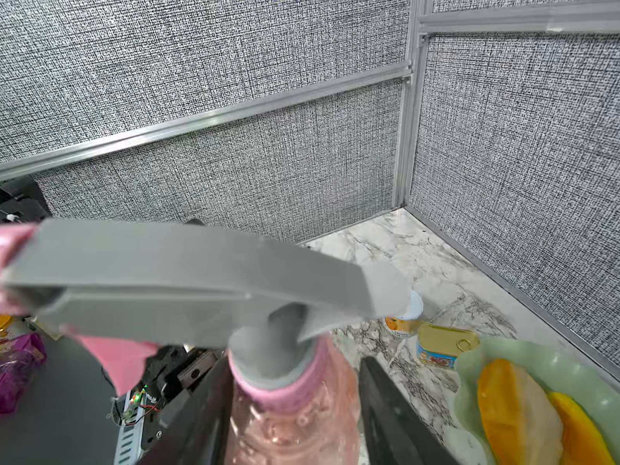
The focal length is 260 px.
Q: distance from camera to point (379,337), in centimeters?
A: Around 56.0 cm.
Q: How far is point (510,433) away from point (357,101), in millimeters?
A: About 683 mm.
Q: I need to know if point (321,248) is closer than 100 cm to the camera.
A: yes
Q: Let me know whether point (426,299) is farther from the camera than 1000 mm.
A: no
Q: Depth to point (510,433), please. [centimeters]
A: About 36.3 cm.
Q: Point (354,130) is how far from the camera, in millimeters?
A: Around 739 mm.
